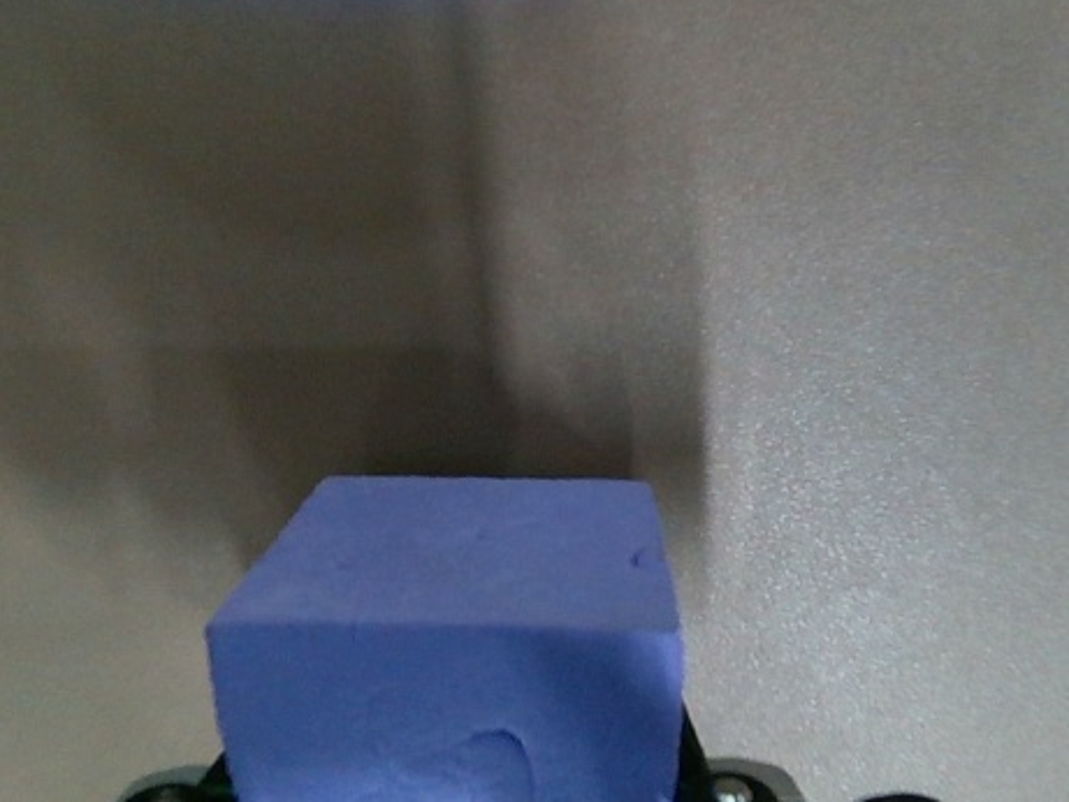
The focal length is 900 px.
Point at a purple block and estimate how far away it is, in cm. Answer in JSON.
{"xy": [446, 659], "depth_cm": 10.5}
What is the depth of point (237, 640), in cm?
10.7
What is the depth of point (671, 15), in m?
0.155
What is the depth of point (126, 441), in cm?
17.3
